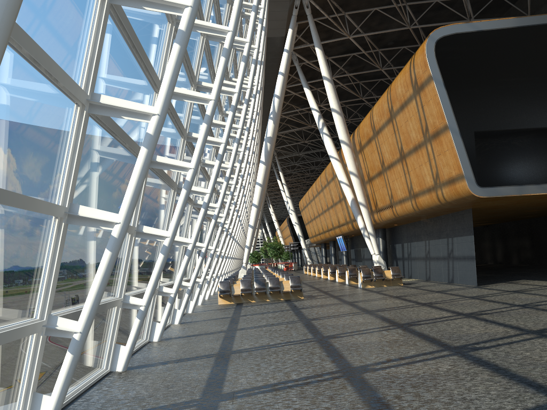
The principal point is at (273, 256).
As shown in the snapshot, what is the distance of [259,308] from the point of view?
50.1 feet

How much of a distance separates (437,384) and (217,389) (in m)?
2.62

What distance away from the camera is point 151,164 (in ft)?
24.1

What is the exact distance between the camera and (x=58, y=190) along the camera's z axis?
4.51 metres

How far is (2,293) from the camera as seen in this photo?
383 cm

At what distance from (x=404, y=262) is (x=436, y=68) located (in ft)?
45.8

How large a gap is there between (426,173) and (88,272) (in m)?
14.3

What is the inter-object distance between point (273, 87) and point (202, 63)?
24938mm

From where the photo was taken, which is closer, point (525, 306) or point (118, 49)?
point (118, 49)

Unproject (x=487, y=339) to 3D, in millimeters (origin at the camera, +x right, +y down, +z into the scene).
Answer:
(3551, 1387, 7798)

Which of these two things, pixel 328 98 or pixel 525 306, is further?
pixel 328 98

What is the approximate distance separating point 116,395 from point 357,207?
23041mm

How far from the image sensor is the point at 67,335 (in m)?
4.62

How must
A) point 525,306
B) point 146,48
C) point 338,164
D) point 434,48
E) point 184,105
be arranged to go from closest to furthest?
1. point 146,48
2. point 184,105
3. point 525,306
4. point 434,48
5. point 338,164

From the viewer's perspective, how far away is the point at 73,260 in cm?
520

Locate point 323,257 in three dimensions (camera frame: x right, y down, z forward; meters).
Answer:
(5.65, 0.11, 53.30)

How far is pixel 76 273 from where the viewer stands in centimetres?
537

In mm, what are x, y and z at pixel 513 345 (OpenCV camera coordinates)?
(3681, 1374, 7219)

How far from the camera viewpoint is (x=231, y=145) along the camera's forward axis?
68.6 ft

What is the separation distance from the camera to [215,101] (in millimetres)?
7350

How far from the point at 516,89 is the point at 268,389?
2054 cm

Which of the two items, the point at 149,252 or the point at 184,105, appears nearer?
the point at 149,252

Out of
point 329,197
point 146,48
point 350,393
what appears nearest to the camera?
point 350,393
